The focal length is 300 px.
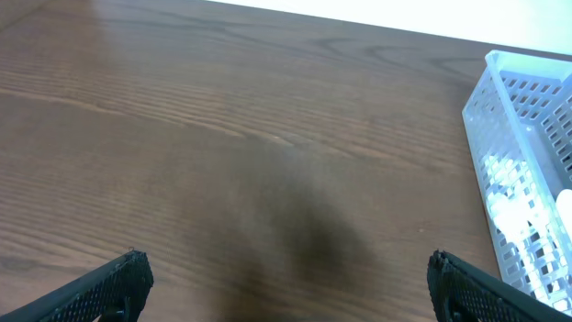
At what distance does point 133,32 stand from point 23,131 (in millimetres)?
248

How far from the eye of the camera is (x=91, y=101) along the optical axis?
395mm

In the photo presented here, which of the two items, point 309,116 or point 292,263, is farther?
point 309,116

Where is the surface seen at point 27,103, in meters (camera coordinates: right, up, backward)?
(-0.337, 0.075, -0.385)

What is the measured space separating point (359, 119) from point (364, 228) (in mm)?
163

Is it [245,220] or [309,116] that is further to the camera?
[309,116]

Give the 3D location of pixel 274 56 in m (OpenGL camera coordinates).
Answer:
(-0.019, 0.171, -0.489)

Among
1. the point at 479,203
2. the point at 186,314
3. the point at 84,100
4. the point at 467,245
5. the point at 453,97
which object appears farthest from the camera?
the point at 453,97

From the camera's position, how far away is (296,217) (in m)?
0.305

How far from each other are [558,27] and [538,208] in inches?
18.63

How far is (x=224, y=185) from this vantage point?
1.063 feet

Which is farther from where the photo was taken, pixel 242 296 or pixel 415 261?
pixel 415 261

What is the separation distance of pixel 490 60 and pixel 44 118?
1.810ft

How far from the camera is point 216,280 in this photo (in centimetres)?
26.1

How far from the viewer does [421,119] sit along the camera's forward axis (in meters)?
0.412

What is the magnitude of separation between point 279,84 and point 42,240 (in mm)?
331

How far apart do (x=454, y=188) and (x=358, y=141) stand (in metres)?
0.122

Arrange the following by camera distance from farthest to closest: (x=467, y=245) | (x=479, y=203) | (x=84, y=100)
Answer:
(x=84, y=100), (x=479, y=203), (x=467, y=245)

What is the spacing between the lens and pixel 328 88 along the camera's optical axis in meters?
0.442

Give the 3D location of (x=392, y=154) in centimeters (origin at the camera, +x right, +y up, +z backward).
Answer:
(13.1, 0.8, -36.8)

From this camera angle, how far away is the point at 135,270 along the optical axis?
0.292 ft

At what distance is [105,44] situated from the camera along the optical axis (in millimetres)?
482

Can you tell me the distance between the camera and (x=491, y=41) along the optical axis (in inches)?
21.84
